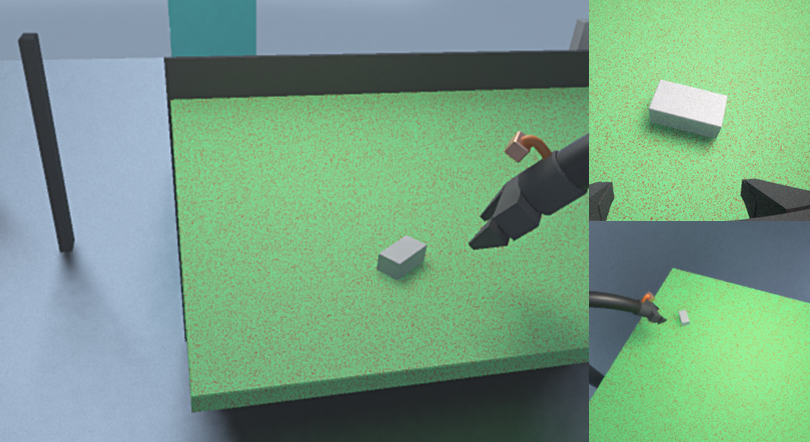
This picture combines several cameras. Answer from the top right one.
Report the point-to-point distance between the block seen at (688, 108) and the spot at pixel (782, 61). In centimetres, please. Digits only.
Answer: 20.0
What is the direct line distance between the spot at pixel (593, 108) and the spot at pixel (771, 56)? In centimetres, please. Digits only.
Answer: 28.3
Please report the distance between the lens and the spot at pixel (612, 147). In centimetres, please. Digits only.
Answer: 24.8
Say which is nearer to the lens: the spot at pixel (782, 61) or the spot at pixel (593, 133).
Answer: spot at pixel (593, 133)
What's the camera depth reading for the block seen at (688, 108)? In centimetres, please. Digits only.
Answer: 24.7
